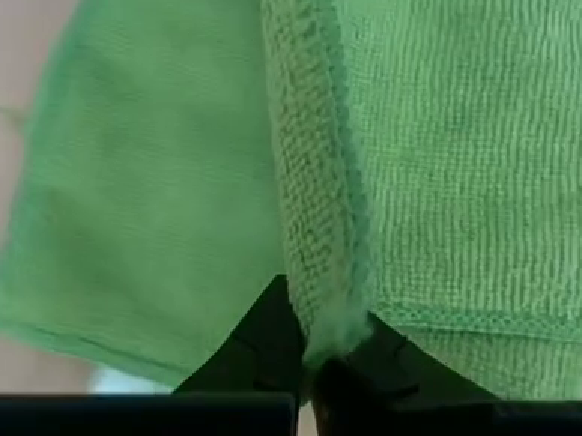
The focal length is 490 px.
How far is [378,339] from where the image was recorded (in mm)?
75

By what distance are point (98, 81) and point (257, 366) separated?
0.354 feet

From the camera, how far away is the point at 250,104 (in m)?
0.140

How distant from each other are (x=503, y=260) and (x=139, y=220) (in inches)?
3.82

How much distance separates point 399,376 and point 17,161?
0.120 m

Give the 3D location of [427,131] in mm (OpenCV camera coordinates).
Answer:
(37, -24, 135)

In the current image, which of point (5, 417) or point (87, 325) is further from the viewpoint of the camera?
point (87, 325)

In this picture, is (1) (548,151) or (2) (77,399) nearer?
(2) (77,399)

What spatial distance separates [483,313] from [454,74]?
2.57 inches

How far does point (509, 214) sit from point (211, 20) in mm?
101

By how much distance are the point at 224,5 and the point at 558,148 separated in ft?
0.337

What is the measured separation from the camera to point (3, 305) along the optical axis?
0.126 m

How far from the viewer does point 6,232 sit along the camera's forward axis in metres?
0.129

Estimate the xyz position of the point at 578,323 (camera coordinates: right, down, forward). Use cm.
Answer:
(7.3, 2.7, 12.8)

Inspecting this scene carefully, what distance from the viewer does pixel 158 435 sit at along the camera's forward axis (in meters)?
0.034

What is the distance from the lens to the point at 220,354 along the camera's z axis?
69 millimetres

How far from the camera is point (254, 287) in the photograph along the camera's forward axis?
0.428 feet

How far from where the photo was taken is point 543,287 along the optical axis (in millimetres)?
128

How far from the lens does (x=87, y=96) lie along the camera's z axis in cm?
13.8

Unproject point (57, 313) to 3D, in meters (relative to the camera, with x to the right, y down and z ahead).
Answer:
(-0.063, 0.026, 0.127)

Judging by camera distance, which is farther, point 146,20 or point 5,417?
point 146,20
